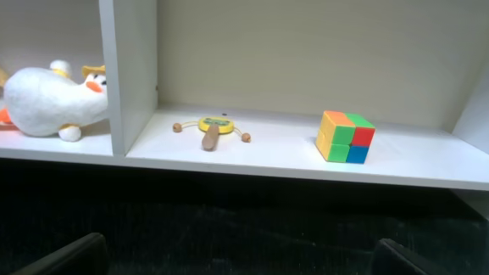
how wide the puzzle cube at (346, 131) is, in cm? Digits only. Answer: 6.5
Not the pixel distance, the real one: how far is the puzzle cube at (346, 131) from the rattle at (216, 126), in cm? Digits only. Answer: 16.6
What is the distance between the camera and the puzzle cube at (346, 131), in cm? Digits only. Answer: 32.1
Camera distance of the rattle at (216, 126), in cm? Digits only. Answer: 37.9
